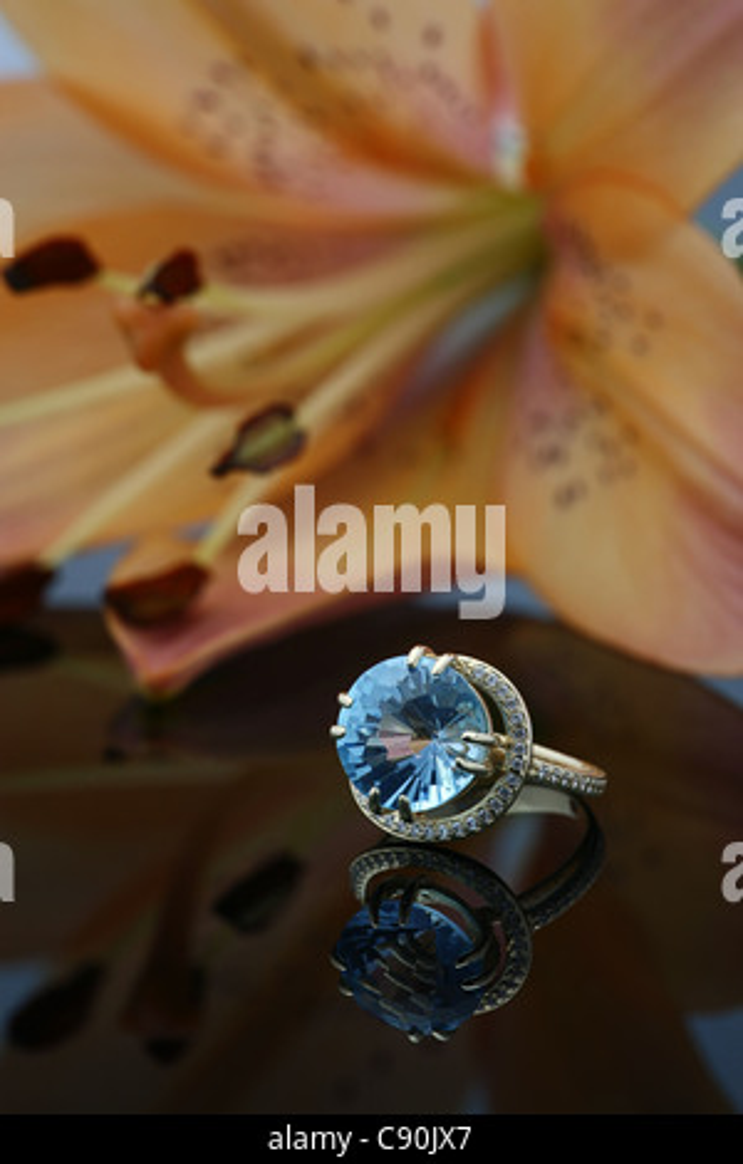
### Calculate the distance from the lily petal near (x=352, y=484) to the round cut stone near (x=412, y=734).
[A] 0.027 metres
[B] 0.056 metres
B

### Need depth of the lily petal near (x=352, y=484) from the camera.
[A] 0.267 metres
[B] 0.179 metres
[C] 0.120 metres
A

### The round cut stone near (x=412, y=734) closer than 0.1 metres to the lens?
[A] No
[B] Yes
A

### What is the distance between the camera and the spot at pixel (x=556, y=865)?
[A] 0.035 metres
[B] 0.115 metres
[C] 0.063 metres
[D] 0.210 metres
D

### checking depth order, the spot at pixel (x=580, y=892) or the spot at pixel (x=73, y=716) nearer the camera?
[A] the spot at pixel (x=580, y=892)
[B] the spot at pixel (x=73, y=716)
A

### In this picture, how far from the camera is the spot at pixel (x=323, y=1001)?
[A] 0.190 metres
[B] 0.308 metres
A

